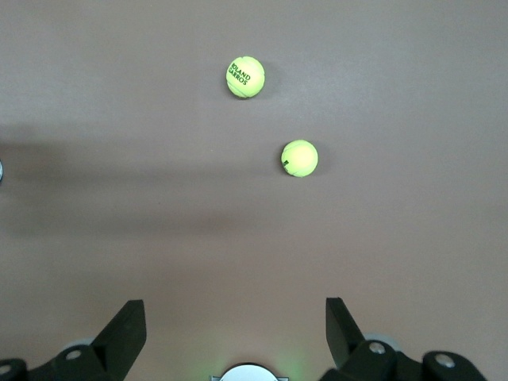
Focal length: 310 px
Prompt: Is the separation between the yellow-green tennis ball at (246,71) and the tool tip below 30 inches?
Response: Yes

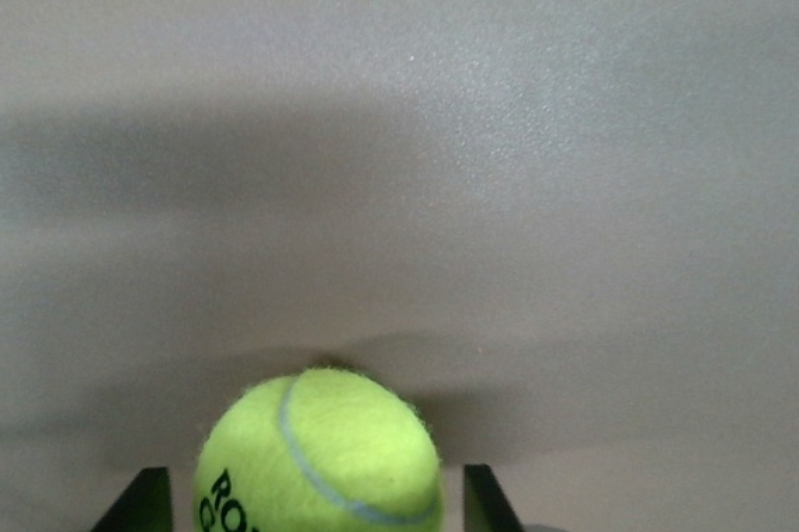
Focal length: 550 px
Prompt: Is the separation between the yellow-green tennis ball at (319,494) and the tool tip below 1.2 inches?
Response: No

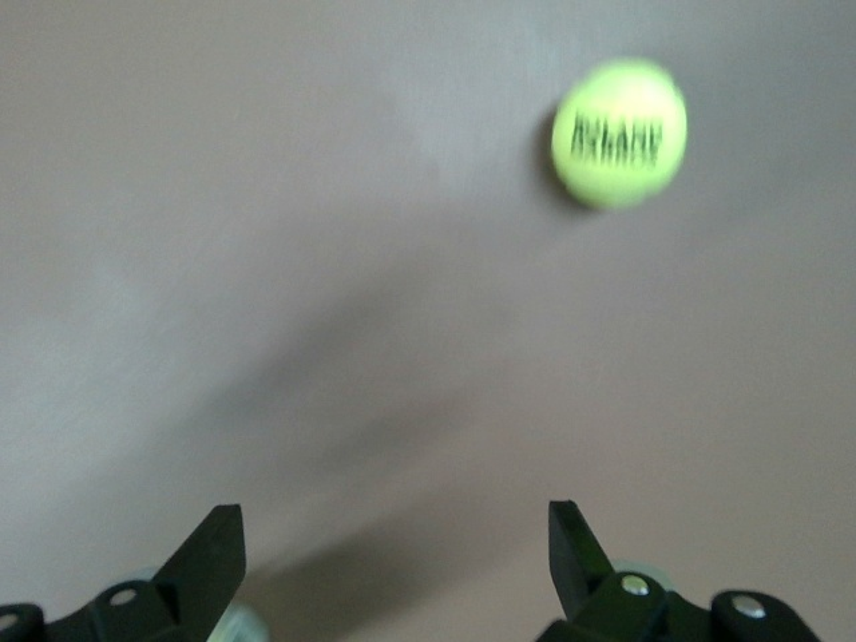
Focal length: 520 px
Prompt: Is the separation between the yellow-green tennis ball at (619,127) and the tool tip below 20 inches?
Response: Yes

